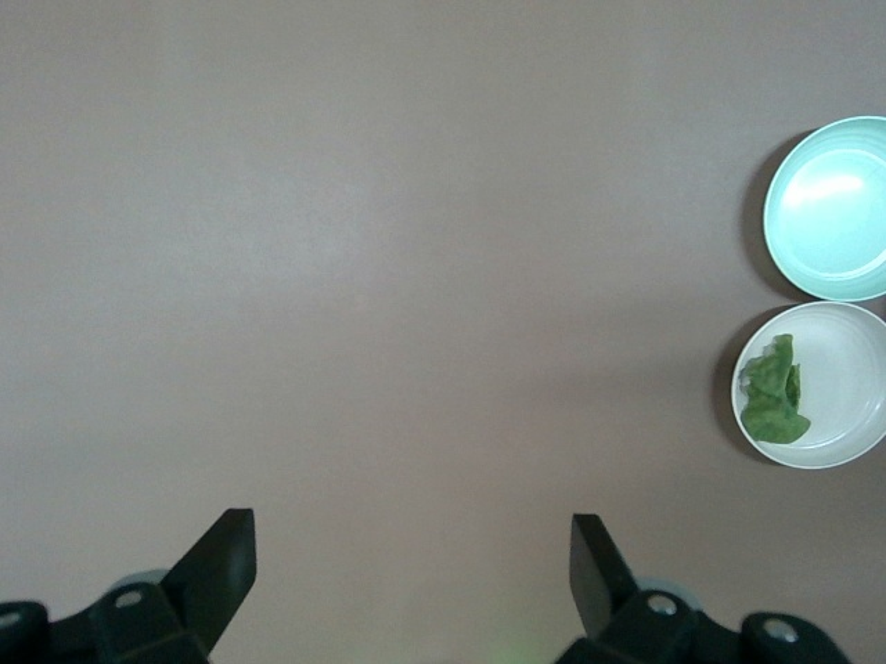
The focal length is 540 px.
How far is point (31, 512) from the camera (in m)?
0.686
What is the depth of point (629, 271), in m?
0.622
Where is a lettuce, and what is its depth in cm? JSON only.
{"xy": [774, 392], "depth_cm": 59.7}
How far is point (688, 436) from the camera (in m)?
0.649
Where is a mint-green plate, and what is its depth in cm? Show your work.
Pixel: (838, 206)
Edge pixels: (824, 126), (824, 299)
Size in pixels = 299 - 126 = 173 px
Actual size ≈ 18.8 cm
Distance from the camera = focal length · actual size / size in pixels = 540 · 18.8 / 173 = 58.7 cm
